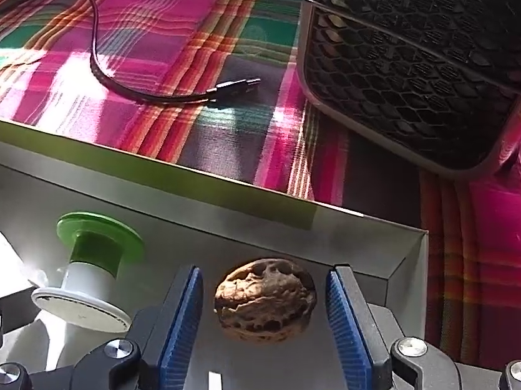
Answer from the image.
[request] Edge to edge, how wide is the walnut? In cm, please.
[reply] 3.0 centimetres
